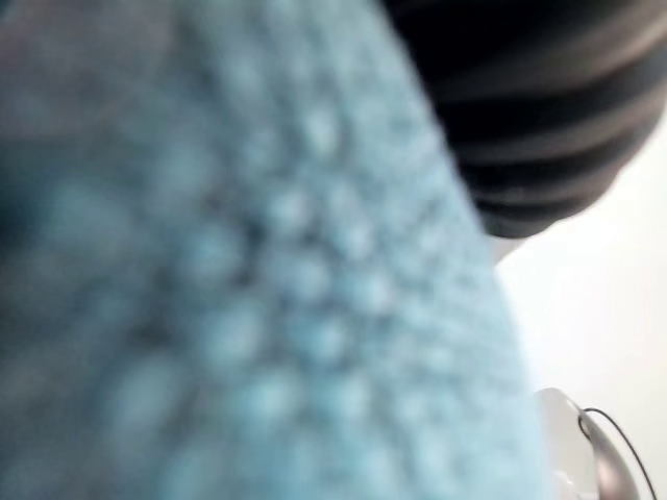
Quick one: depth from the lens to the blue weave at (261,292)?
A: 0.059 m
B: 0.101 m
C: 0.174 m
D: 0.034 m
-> D
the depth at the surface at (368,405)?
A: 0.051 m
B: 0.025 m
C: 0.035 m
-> C
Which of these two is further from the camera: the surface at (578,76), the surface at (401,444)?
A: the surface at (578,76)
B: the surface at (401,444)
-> A
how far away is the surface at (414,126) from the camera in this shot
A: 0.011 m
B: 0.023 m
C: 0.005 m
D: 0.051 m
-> D
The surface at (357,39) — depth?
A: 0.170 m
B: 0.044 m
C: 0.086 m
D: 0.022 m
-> B
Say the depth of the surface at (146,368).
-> 0.028 m
